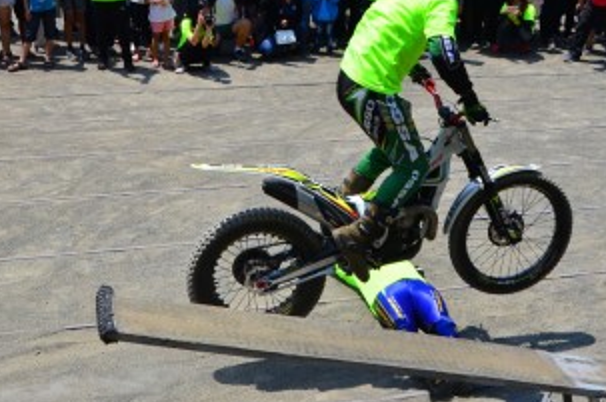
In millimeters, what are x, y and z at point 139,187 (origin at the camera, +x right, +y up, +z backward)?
(-1436, 125, -8582)

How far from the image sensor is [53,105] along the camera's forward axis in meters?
11.0

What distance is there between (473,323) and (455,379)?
82.6 inches

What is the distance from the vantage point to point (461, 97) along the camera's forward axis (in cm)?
575

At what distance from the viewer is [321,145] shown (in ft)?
32.2

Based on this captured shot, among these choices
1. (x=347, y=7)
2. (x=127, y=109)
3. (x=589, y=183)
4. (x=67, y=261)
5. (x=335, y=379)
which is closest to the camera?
(x=335, y=379)

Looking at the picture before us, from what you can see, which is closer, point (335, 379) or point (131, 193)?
point (335, 379)

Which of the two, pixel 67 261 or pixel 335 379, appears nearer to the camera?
pixel 335 379

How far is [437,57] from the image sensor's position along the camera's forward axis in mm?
5456

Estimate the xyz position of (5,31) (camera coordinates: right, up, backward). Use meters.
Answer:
(-3.78, 2.16, -12.42)

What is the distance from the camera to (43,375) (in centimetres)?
573

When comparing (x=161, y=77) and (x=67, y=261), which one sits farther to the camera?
(x=161, y=77)

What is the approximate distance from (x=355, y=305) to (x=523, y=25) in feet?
28.3

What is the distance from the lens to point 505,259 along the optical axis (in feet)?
23.0

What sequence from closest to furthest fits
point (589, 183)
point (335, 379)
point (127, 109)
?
point (335, 379) < point (589, 183) < point (127, 109)

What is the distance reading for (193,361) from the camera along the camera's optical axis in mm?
5946

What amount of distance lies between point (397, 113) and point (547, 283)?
200 centimetres

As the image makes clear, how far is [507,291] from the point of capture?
21.7 ft

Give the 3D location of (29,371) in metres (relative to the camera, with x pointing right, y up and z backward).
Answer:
(-1.60, -0.99, -5.77)

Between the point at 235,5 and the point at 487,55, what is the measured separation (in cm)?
375

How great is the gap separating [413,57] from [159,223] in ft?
9.56

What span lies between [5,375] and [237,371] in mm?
1339

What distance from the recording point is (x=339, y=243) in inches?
233
